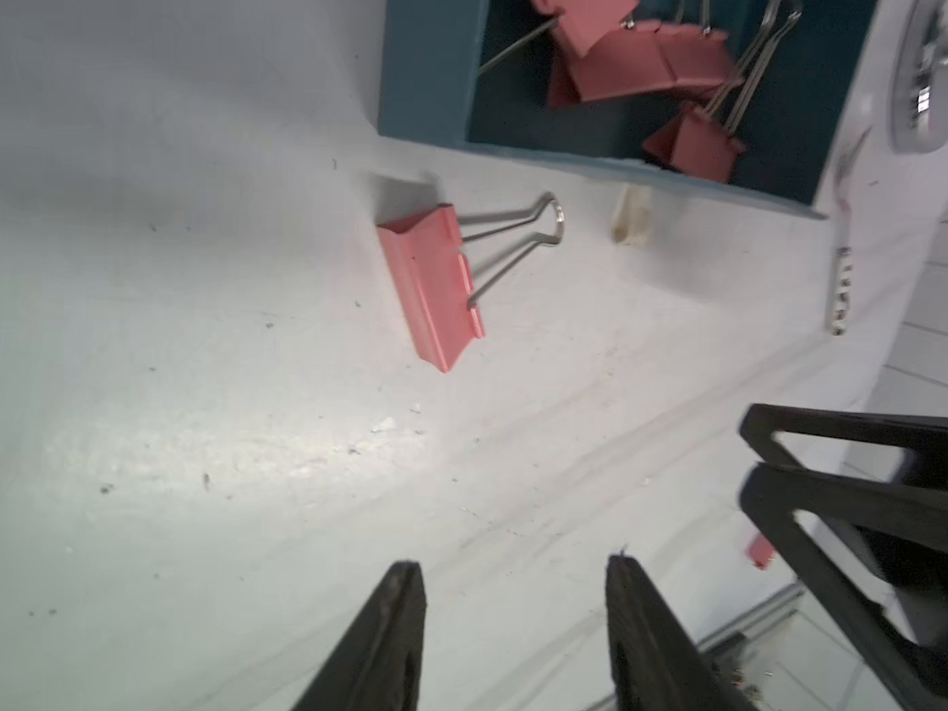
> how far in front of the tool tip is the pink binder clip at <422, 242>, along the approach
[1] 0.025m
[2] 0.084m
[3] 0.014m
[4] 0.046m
[2]
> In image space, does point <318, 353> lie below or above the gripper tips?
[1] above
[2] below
[1]
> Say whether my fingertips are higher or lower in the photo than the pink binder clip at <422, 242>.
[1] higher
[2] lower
[2]
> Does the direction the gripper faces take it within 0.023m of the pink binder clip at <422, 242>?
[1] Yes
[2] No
[2]
